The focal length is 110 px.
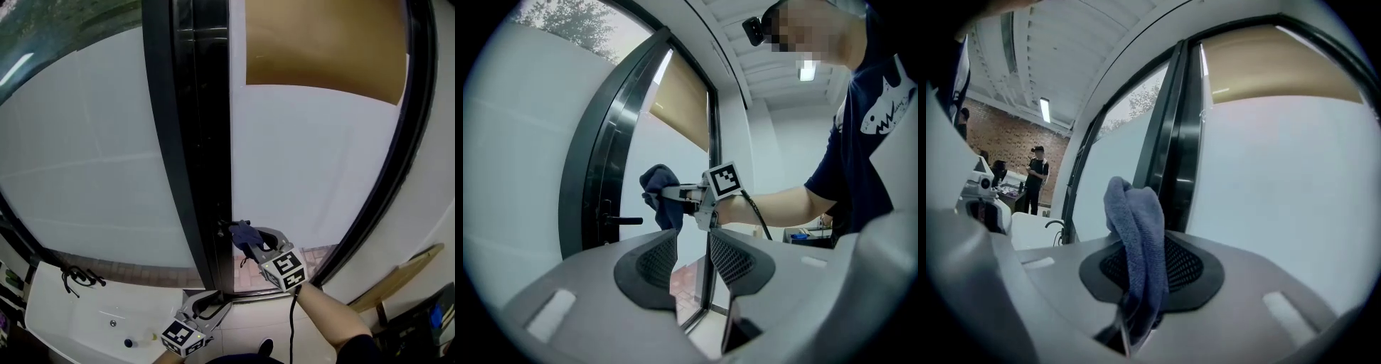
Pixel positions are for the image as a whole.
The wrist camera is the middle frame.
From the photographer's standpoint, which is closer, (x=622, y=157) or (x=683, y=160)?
(x=622, y=157)

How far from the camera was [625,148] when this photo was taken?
33.9 centimetres

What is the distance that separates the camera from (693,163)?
27.78 inches

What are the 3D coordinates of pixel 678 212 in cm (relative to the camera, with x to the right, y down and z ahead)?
(-3.2, 7.8, 25.3)

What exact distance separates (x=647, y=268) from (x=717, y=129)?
1.16 meters

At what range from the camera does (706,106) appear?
3.042ft

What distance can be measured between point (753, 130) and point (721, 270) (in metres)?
1.76

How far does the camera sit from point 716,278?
78.1cm

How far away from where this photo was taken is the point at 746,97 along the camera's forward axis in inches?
49.09

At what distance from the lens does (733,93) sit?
1040 mm

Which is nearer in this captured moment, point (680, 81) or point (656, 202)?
point (656, 202)

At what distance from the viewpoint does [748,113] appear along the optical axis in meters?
1.43

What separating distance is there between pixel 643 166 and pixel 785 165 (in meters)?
1.61

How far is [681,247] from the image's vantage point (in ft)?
1.83

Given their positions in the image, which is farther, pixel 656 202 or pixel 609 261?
pixel 656 202

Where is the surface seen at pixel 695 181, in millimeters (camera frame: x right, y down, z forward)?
(32, 9, 717)

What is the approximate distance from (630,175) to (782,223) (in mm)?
494
